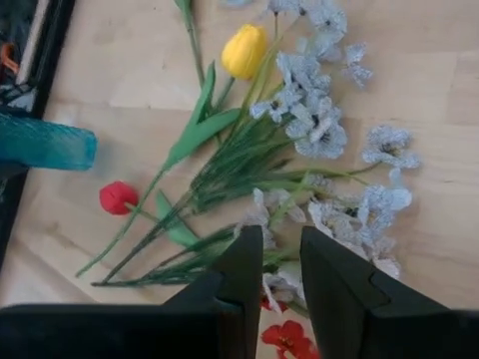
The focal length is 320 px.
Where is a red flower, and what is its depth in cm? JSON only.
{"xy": [117, 194], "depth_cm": 33.9}
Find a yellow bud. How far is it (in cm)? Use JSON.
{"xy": [245, 48], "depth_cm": 26.0}
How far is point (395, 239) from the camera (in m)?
0.197
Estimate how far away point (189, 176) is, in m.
0.315
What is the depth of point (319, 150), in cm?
22.4
